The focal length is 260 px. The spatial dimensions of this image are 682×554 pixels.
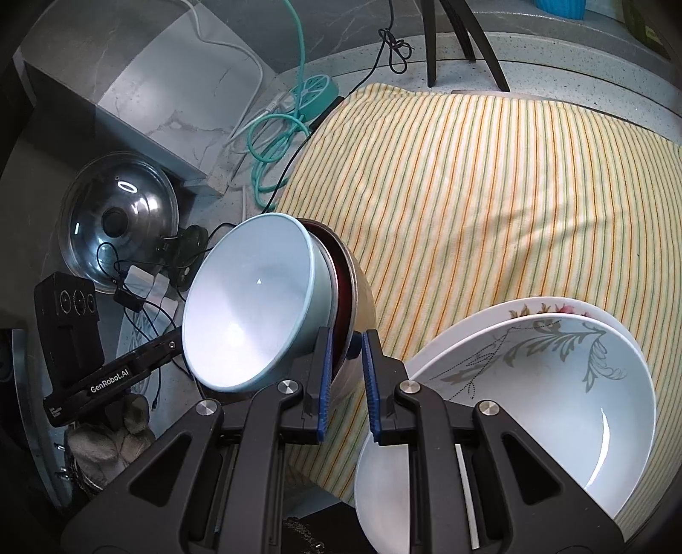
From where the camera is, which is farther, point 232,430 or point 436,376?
point 436,376

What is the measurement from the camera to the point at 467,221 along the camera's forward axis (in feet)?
0.586

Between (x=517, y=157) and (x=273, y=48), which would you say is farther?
(x=273, y=48)

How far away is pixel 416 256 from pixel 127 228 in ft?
1.765

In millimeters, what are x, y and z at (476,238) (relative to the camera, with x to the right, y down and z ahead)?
(97, -22, 173)

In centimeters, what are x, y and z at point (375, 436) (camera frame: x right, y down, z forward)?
(1.0, 4.9, 6.5)

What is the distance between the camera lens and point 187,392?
0.339 metres

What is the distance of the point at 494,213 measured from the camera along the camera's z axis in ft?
0.555

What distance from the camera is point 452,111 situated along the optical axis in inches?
8.65

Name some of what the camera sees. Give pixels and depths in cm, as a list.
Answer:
- shiny pot lid [117, 222]: 36.9 cm
- striped yellow cloth [490, 192]: 17.6 cm

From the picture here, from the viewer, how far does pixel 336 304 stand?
0.414ft

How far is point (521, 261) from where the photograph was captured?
0.150m

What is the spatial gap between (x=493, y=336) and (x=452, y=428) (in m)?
0.061

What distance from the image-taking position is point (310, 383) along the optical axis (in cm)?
8.1

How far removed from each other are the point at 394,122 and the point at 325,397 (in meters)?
0.273

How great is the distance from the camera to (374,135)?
0.852 ft

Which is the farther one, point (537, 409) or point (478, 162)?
point (478, 162)

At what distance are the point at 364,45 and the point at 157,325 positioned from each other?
62.4cm
